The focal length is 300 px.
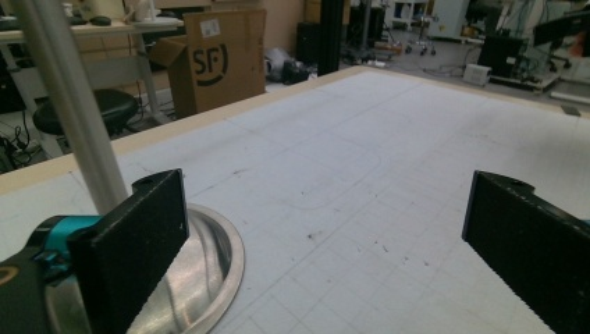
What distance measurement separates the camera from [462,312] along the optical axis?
0.626ft

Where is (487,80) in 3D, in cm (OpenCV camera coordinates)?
(178.6, -79.3, 275.2)

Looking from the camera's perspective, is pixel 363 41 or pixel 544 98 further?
pixel 363 41

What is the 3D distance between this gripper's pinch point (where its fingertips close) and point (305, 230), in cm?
14.4

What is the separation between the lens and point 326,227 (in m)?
0.253

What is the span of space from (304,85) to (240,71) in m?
1.248

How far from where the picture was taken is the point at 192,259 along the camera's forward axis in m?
0.218

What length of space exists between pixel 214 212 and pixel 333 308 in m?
0.129

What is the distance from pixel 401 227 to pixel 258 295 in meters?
0.133

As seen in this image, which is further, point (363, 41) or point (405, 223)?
point (363, 41)

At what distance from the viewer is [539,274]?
0.069 m

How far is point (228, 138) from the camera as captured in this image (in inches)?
15.41

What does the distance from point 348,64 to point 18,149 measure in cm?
285.0

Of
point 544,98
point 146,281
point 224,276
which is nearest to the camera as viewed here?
point 146,281

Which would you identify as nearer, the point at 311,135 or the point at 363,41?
the point at 311,135

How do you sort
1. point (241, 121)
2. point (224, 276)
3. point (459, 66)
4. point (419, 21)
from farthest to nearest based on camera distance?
point (419, 21), point (459, 66), point (241, 121), point (224, 276)

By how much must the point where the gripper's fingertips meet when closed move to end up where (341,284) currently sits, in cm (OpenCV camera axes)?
(2.2, 7.5, 9.4)

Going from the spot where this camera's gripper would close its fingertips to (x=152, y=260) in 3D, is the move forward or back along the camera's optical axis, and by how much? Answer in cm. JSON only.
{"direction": "back", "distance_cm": 3.9}

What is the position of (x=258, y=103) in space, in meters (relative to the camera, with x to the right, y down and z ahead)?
(-0.065, -0.113, 0.548)

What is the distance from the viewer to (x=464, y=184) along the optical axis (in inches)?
12.27

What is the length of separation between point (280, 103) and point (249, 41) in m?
1.415

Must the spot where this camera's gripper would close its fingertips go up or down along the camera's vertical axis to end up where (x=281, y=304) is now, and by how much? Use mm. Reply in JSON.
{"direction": "down", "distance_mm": 82}

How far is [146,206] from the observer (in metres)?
0.073

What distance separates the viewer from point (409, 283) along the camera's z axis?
0.684ft

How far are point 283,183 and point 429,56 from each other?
4026mm

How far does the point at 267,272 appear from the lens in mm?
213

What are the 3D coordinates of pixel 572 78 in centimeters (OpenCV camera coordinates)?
(282.5, -88.6, 303.3)
